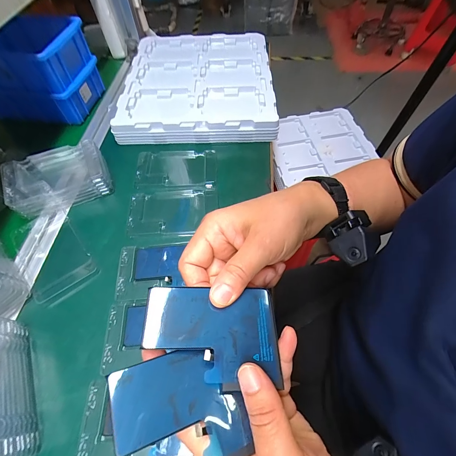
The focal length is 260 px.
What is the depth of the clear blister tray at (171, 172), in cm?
41.5
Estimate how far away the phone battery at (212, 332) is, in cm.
17.1
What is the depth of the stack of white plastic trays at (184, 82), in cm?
51.5
